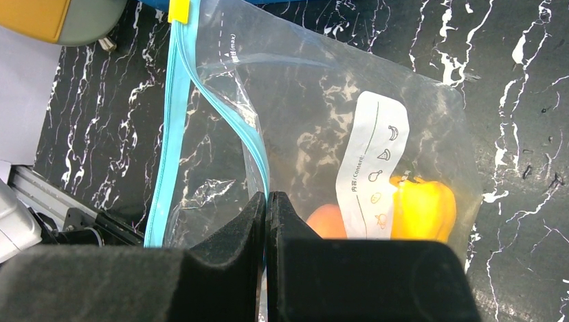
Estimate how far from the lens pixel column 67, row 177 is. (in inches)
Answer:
Roughly 21.9 in.
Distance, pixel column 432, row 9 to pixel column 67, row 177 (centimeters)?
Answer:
64.6 cm or so.
